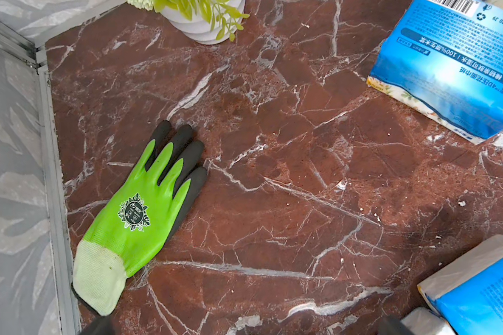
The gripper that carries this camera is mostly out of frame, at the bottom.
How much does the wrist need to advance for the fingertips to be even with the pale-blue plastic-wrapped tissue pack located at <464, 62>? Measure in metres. 0.210m
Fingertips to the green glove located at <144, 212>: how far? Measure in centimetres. 29.6cm
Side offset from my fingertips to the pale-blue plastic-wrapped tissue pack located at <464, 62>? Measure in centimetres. right 19.5cm
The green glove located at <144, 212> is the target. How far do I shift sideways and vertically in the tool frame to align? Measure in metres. left 0.131m, then down 0.118m
